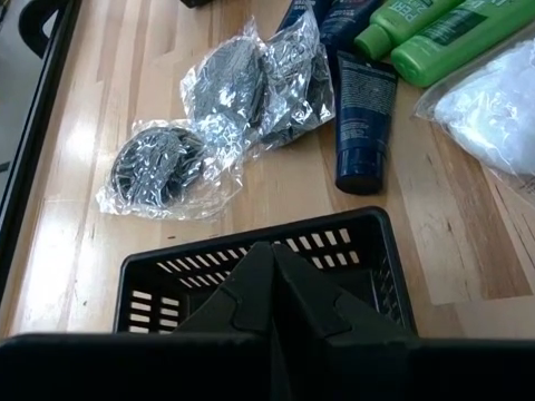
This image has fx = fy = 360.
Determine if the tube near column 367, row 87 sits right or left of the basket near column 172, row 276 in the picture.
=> right
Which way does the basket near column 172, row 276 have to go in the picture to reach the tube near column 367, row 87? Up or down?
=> up
